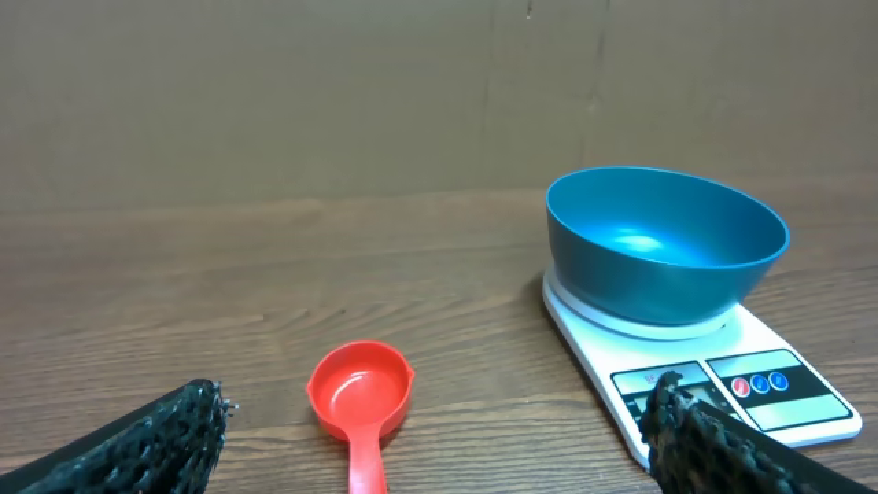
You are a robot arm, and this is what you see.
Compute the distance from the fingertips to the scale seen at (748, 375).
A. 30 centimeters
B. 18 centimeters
A
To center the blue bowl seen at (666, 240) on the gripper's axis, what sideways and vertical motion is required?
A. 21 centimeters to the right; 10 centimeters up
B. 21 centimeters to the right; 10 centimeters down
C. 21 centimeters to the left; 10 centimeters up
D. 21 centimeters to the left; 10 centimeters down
B
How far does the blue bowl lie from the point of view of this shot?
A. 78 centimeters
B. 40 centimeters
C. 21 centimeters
B
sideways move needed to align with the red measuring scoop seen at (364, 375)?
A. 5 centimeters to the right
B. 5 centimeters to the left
B
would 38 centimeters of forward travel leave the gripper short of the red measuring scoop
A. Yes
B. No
B
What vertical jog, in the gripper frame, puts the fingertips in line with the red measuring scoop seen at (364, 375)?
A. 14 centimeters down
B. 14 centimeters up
A
